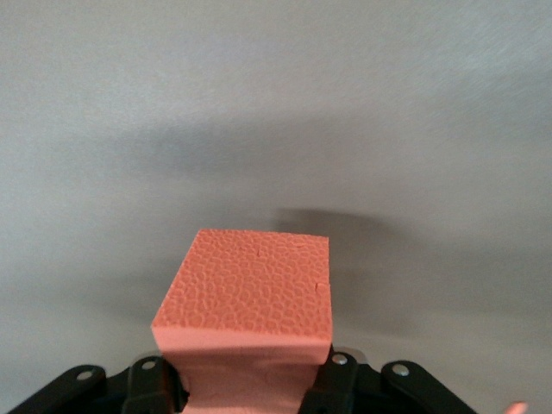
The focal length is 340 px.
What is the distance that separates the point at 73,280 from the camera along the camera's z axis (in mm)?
264

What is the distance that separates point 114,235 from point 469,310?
237 mm

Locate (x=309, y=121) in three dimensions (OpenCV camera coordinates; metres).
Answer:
(0.017, -0.048, 0.183)

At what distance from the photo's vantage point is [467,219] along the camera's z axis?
17.7 cm

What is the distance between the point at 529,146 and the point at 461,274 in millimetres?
75

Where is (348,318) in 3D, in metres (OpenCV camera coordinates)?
(0.045, 0.070, 0.213)

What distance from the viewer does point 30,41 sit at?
0.683ft

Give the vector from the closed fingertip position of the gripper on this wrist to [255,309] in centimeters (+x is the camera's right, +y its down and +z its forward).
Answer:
(0.3, -2.5, -4.9)

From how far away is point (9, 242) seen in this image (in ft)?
0.88

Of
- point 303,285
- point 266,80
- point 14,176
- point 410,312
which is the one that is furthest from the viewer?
point 14,176

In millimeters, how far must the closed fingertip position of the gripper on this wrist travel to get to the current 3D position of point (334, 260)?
65

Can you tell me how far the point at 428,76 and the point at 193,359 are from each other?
6.37 inches

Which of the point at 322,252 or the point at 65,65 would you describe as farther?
the point at 65,65

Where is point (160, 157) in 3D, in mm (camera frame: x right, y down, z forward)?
(-74, -32, 210)

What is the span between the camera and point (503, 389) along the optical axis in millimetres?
200

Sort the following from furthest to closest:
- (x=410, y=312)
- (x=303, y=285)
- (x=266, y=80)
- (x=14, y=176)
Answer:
(x=14, y=176) > (x=410, y=312) > (x=266, y=80) > (x=303, y=285)

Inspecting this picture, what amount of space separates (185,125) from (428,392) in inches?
6.94

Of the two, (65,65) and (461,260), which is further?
(65,65)

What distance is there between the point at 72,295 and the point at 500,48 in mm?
327

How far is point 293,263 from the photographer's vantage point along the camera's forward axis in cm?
13.7

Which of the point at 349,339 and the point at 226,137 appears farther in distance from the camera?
the point at 349,339

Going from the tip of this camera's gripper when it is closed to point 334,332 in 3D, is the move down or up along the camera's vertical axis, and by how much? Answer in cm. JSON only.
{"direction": "down", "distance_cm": 2.2}

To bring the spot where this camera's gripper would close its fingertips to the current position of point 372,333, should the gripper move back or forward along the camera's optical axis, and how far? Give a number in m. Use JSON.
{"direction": "forward", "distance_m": 0.048}

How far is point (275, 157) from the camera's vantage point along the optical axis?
19.3 cm

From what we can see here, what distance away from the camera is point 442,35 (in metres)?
0.15

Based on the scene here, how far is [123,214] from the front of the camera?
23.1 centimetres
